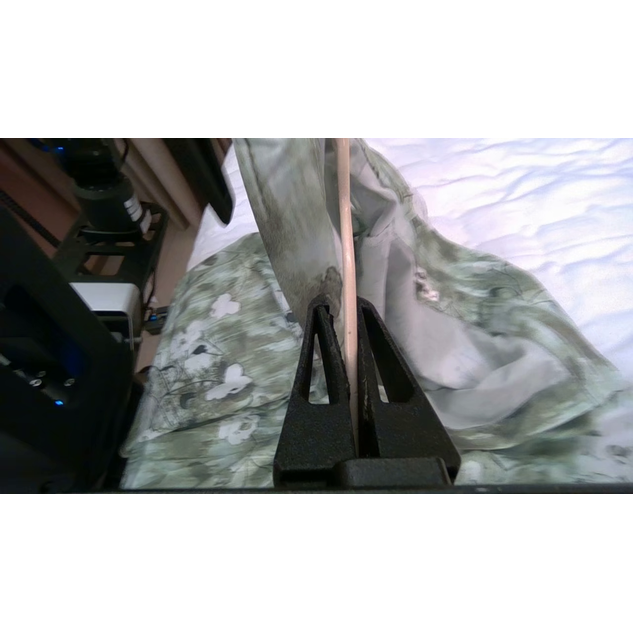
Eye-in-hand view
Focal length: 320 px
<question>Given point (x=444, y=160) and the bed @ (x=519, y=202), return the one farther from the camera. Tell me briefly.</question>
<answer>Point (x=444, y=160) lies farther out.</answer>
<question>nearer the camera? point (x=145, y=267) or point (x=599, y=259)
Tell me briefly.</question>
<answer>Point (x=599, y=259) is closest.</answer>
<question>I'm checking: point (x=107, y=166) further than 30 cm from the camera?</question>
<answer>Yep</answer>
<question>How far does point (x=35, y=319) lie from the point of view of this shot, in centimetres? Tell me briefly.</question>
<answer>Around 31.9 cm.</answer>
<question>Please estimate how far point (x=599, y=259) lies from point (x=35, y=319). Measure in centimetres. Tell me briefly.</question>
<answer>My estimate is 55.4 cm.</answer>
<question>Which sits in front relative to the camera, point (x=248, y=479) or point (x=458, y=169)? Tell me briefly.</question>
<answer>Point (x=248, y=479), it seems.</answer>
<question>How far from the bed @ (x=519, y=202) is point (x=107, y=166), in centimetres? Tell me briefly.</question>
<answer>58.3 cm</answer>
